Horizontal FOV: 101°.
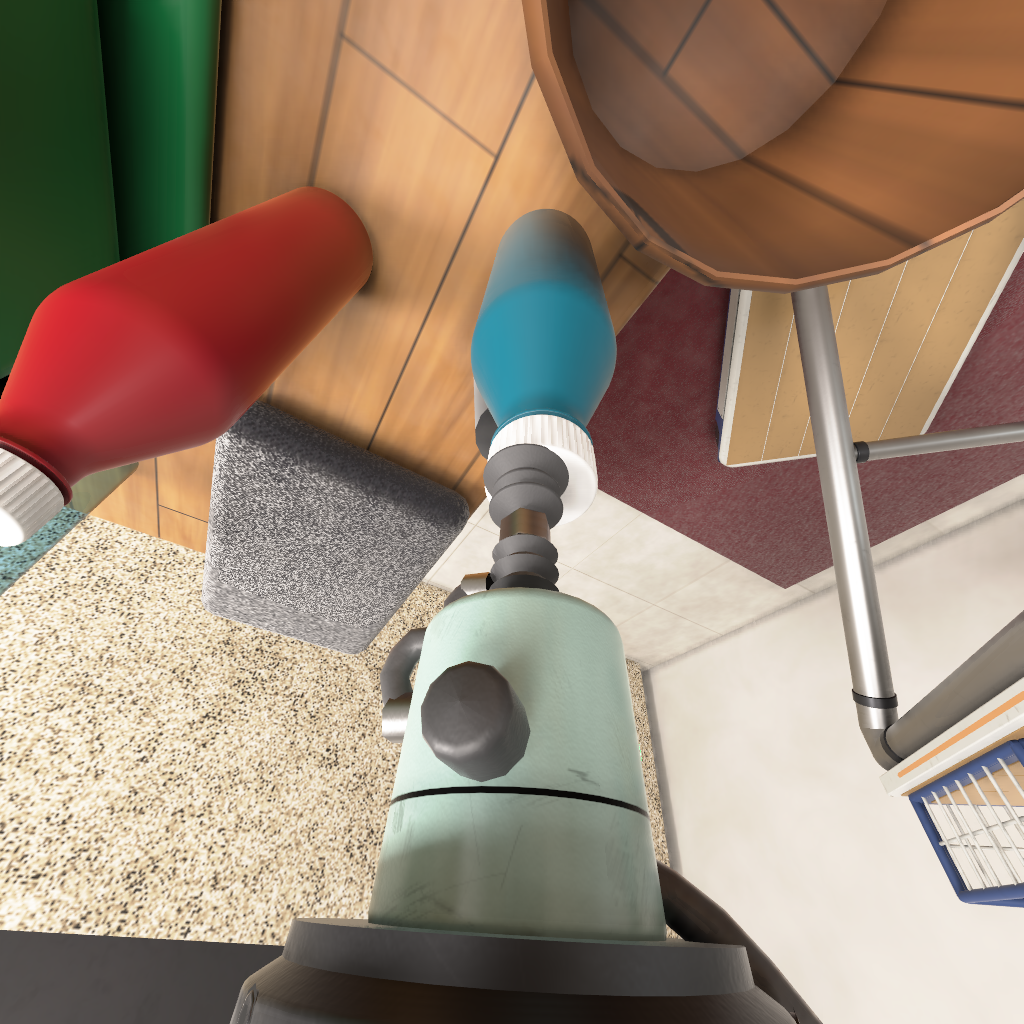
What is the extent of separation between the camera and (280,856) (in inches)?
48.94

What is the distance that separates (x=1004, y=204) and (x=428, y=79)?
0.303 metres

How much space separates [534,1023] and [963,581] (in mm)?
2182

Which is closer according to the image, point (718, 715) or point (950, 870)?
point (950, 870)

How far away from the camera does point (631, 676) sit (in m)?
2.426

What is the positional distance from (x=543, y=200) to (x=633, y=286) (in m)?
0.095

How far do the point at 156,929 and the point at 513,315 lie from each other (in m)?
1.697

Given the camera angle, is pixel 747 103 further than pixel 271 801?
No

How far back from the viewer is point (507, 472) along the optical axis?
0.111m

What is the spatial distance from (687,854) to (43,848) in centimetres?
229.3

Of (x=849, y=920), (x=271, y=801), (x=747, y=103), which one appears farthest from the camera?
(x=849, y=920)

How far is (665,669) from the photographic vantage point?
2470 millimetres

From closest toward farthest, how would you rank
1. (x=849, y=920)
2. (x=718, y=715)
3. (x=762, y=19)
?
(x=762, y=19) < (x=849, y=920) < (x=718, y=715)

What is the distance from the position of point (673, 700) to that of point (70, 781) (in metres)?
2.439

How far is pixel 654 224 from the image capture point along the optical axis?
189 mm

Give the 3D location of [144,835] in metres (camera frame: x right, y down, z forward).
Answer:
(-0.996, 0.877, 1.130)

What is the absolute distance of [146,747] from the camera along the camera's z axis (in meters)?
1.228

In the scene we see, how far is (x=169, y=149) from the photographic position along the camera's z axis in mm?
278

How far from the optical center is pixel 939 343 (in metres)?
0.949

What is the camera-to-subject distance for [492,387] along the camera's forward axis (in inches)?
6.08

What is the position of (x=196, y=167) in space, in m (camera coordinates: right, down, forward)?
(-0.217, -0.237, 0.287)

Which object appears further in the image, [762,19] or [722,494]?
[722,494]

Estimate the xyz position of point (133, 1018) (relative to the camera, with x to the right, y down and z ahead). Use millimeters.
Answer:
(-875, 1171, 964)
